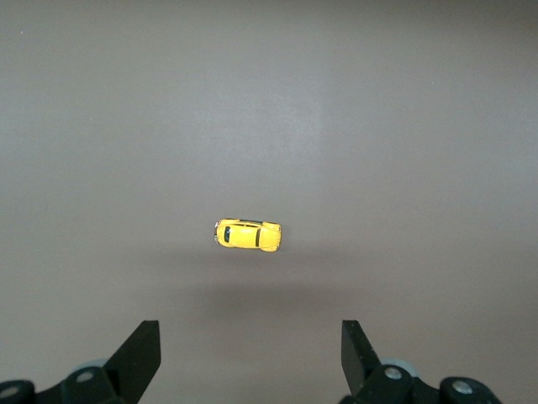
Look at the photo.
Prompt: Sideways distance, fingertips to the car? (Unit: inches) Tell me briefly.
Response: 1.2 in to the left, approximately.

Prompt: How far to go forward till I'm level with the car? (Unit: inches) Tell me briefly.
Response: 13.9 in.

